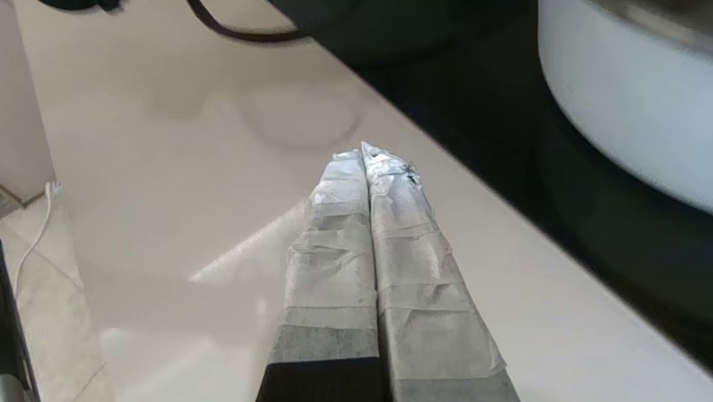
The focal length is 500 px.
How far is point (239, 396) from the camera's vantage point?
0.942ft

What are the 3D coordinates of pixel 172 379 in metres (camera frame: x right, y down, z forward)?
(-0.114, 0.110, 0.304)

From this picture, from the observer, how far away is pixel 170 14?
0.591 m

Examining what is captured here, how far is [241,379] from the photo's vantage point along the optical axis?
0.959 ft

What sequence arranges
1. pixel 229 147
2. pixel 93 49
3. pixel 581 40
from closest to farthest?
pixel 581 40 < pixel 229 147 < pixel 93 49

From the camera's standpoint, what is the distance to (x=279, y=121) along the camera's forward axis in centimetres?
41.7

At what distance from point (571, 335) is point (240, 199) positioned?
23.8cm

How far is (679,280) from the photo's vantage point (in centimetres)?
27.5

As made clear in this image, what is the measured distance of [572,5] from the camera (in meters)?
0.255

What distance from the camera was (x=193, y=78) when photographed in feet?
1.620

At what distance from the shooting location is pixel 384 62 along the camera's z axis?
42.3 centimetres

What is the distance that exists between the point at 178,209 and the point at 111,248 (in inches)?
2.40

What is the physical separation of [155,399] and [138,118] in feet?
0.943

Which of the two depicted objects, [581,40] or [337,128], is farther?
[337,128]

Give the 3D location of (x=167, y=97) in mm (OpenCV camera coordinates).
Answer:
(-190, -103, 488)

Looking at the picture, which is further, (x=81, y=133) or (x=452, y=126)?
(x=81, y=133)

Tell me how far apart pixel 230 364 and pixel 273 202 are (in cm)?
11.9
